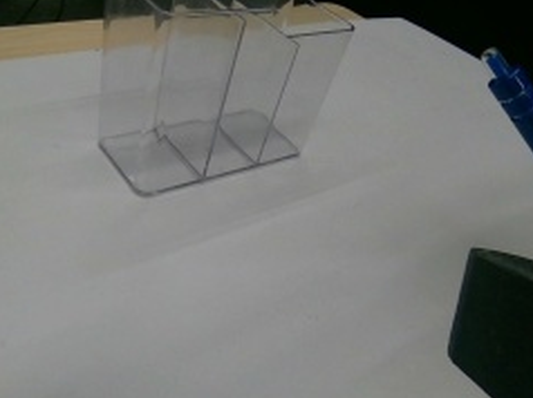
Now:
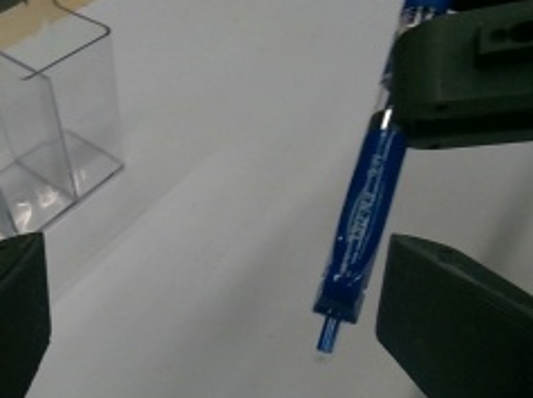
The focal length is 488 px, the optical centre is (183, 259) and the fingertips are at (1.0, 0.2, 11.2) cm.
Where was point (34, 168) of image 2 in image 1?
[227, 130]
